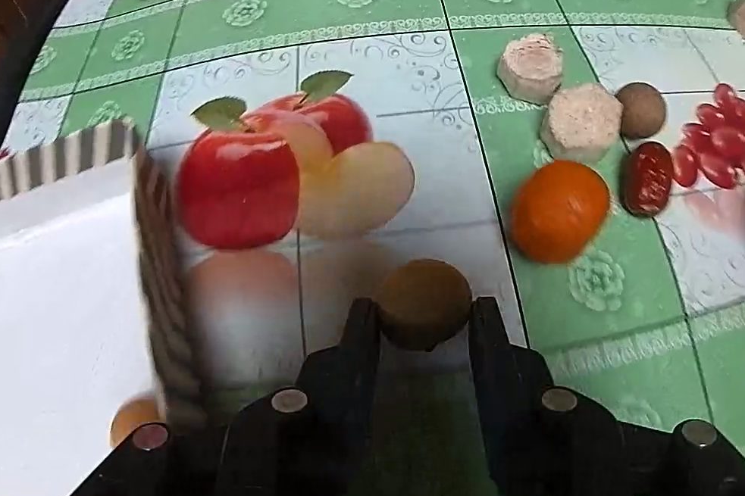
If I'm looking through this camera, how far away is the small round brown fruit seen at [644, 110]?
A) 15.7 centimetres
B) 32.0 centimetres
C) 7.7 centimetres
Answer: A)
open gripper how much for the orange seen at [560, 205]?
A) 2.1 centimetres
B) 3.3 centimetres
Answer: B)
